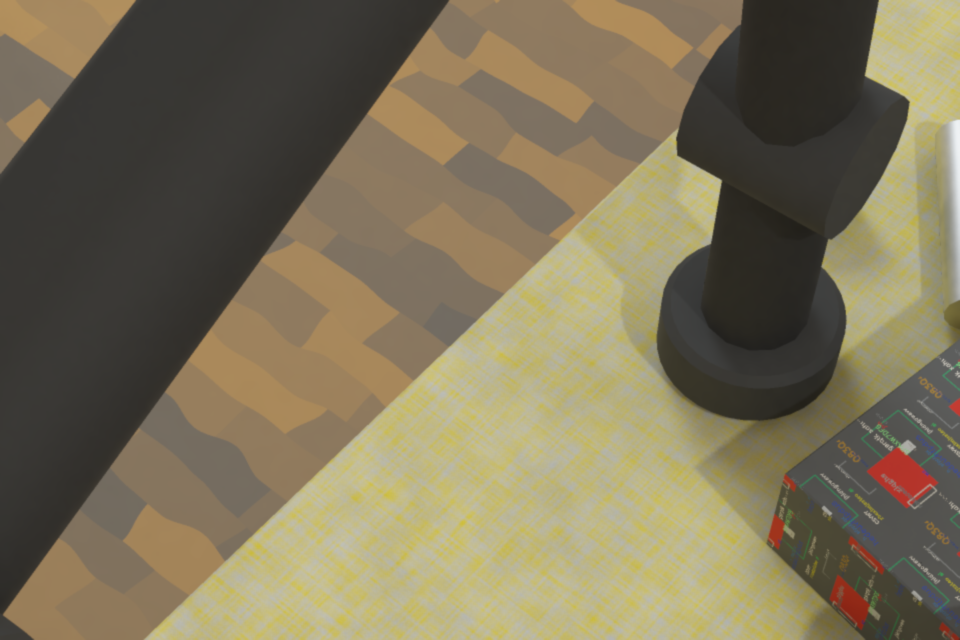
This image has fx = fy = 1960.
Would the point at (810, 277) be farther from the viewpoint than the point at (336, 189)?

Nope.

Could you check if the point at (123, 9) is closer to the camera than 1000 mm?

Nope.

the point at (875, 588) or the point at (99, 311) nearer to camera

The point at (99, 311).

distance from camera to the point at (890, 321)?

938 mm.

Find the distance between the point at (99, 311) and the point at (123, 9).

2052 mm.

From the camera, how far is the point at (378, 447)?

895 mm.

